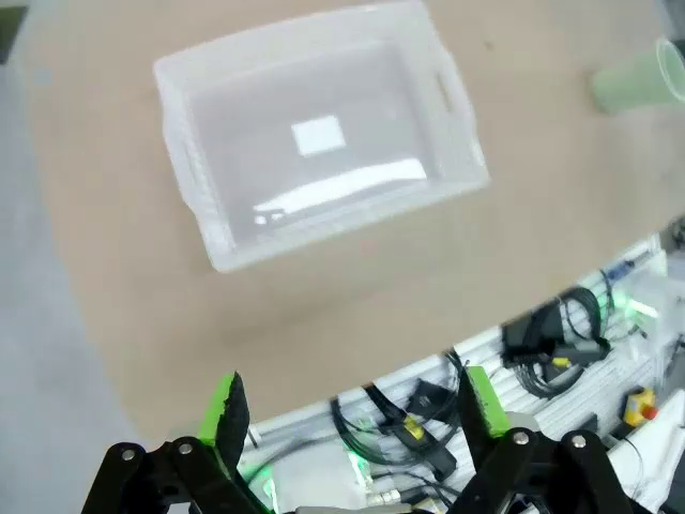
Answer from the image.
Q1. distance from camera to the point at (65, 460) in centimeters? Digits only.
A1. 104.3

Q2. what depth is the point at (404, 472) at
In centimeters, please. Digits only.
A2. 59.2

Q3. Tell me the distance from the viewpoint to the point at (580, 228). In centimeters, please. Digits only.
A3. 49.7

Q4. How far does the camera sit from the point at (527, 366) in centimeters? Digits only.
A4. 65.2

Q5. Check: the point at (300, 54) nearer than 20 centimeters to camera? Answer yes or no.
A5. no

